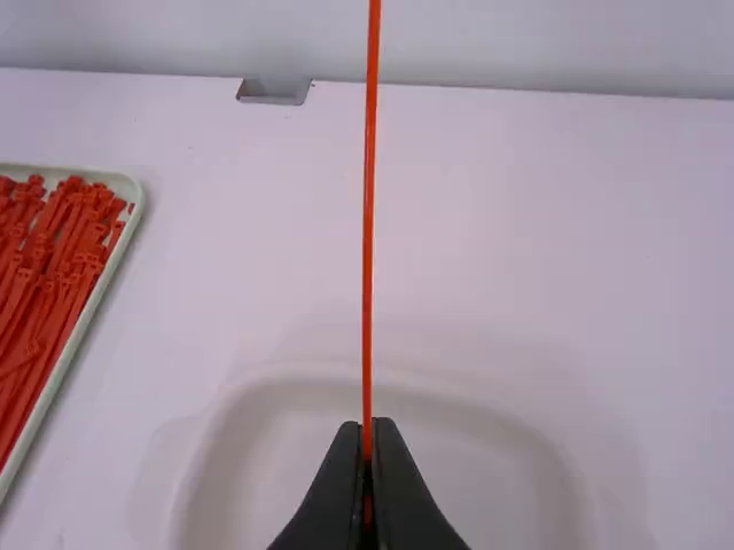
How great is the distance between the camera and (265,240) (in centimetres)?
32.5

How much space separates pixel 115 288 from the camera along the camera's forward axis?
319 millimetres

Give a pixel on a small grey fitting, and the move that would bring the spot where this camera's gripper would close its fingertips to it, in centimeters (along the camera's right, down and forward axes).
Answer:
(273,91), offset (-8.7, -20.6, 31.0)

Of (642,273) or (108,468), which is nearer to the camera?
(108,468)

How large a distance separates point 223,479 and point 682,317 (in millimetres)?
280

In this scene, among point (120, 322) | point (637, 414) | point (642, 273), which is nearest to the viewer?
point (637, 414)

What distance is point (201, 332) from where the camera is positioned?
0.973 feet

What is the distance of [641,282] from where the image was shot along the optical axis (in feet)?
0.920

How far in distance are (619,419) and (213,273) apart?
27.0cm

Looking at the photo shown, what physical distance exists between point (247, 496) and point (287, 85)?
337 millimetres

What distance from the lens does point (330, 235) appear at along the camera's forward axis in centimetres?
32.1

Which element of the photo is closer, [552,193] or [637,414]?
[637,414]

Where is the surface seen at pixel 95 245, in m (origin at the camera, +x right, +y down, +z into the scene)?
(-0.202, -0.026, 0.330)

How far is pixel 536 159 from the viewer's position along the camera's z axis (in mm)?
334

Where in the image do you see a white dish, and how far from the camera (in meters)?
[482,464], 0.238 meters

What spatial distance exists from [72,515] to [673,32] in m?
0.503

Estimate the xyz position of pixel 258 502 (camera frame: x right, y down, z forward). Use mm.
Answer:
(-60, 121, 242)

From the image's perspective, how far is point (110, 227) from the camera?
0.340m

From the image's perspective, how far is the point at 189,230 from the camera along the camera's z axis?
0.336 metres
